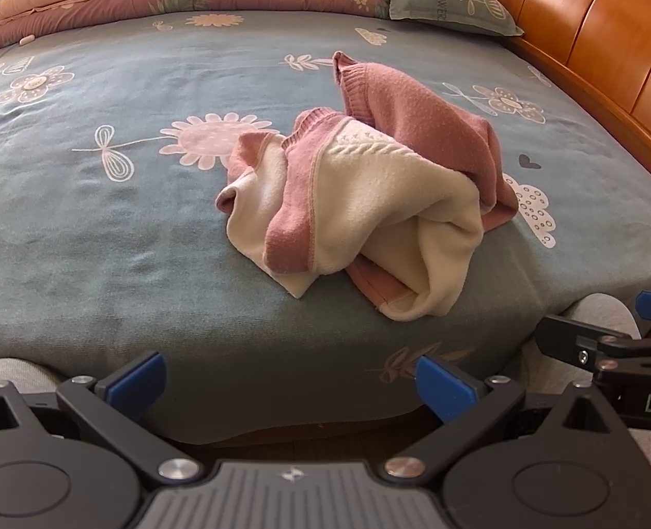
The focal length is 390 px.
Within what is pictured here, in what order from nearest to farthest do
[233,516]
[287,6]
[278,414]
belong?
1. [233,516]
2. [278,414]
3. [287,6]

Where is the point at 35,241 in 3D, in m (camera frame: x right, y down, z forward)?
(-0.277, -0.023, 0.293)

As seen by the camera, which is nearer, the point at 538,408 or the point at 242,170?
the point at 538,408

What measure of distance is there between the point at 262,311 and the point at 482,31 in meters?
1.10

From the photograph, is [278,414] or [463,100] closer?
[278,414]

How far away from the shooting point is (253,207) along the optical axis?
31.9 cm

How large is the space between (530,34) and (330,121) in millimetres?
1023

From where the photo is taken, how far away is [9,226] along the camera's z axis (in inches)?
11.77

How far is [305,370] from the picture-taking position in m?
0.30

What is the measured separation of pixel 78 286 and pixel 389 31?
93.1 cm

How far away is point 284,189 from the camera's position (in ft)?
0.98

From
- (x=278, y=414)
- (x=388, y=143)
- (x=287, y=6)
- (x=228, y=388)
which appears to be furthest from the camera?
(x=287, y=6)

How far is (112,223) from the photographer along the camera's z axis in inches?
12.59

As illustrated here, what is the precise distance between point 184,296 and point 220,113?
29.6cm

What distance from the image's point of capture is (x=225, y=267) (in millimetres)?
312

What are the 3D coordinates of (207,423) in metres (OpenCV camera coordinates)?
(-0.108, 0.149, 0.325)

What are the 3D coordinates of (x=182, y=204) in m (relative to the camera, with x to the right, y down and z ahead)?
(-0.136, -0.057, 0.348)

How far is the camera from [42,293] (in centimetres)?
26.3

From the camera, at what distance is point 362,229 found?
0.26 m

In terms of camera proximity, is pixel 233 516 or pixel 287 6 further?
pixel 287 6

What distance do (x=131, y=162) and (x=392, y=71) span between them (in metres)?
0.29

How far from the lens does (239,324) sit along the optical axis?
0.28 m

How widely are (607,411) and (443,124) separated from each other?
0.23m
